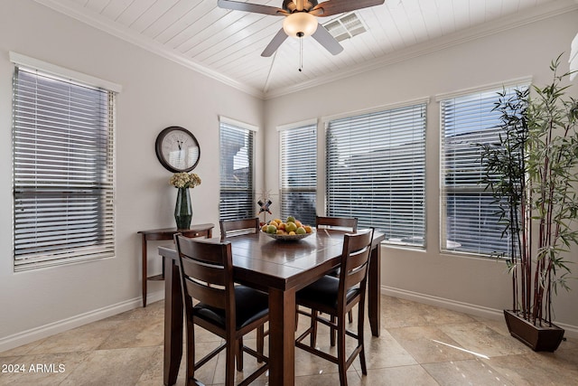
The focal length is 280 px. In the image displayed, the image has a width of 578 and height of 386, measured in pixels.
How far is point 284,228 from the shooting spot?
6.91 feet

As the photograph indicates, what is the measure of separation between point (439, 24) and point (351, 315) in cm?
295

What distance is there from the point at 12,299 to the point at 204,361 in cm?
181

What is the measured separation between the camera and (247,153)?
436cm

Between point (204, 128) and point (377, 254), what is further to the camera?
point (204, 128)

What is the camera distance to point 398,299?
3203 millimetres

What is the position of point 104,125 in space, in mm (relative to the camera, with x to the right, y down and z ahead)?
(-1847, -677, 2779)

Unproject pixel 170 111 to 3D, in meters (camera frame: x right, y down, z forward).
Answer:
(-1.40, -0.96, 3.28)

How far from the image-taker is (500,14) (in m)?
2.58

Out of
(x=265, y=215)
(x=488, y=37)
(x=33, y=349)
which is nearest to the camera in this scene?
(x=33, y=349)

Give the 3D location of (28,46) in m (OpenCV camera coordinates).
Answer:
(-2.13, -1.20, 2.28)

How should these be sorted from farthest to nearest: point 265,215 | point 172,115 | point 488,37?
point 265,215
point 172,115
point 488,37

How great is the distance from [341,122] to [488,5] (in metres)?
1.81

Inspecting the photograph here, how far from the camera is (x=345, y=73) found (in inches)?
144

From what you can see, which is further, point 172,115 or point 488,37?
point 172,115

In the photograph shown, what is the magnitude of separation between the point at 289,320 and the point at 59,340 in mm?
2231

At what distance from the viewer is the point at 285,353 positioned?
4.31 ft

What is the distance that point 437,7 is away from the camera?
248cm

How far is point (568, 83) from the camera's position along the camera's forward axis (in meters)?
2.38

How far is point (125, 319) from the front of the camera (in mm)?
2689

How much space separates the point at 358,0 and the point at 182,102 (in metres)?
2.41

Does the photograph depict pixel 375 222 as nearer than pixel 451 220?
No

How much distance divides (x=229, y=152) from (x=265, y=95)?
119cm
